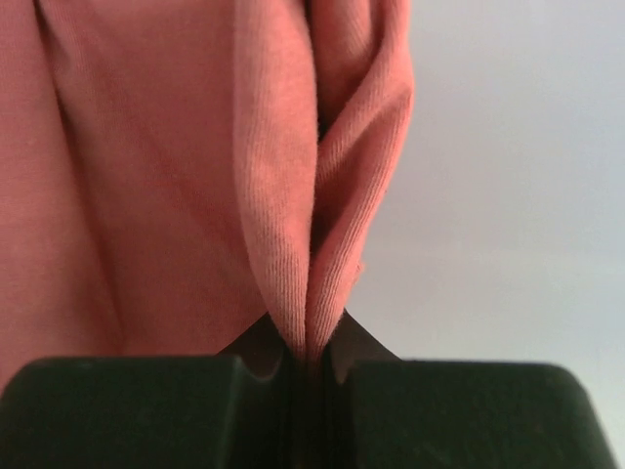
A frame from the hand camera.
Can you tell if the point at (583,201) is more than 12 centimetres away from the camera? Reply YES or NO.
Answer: YES
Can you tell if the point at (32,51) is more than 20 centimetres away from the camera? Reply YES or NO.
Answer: NO
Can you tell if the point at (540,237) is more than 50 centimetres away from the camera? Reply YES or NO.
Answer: NO
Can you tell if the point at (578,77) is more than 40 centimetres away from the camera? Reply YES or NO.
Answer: NO
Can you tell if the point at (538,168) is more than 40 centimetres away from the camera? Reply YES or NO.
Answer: NO
